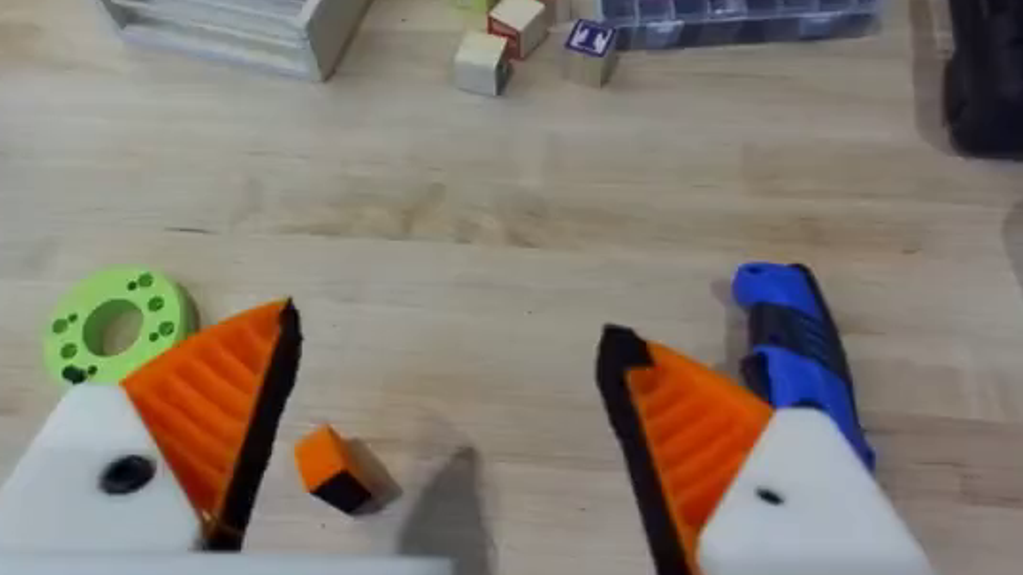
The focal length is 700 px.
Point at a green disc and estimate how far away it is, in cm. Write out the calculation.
Pixel: (119, 293)
Opposite edges: (47, 365), (175, 282)
Size in the image = sqrt((175 - 47)^2 + (365 - 282)^2) = 153 px
True size: about 8.8 cm
Distance = focal length * true size / size in the image = 700 * 8.8 / 153 = 40.3 cm
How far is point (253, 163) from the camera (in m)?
0.49
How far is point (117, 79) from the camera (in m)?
0.54
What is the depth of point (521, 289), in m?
0.43
